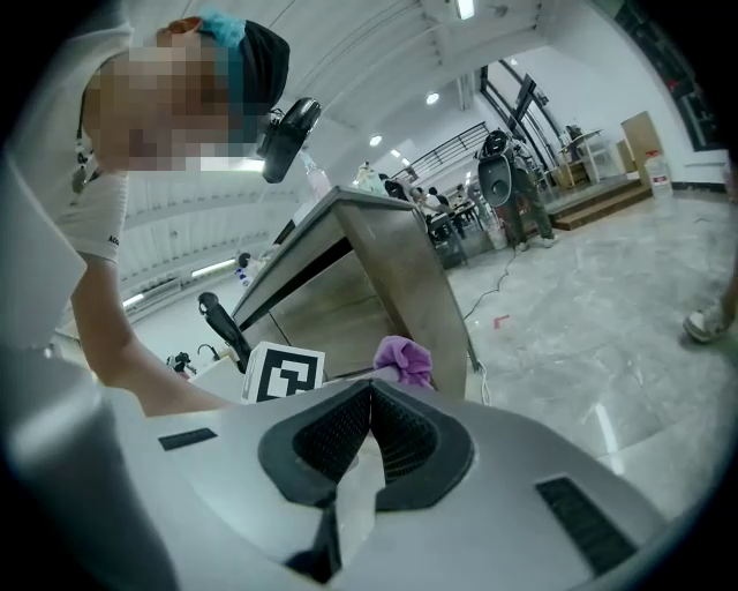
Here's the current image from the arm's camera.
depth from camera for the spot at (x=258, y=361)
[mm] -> 140
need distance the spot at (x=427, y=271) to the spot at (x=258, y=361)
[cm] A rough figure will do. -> 41
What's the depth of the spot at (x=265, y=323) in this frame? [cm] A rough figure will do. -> 51
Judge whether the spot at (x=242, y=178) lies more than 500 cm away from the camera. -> No
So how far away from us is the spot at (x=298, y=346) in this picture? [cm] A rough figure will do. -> 46
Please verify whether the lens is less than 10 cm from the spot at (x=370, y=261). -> No
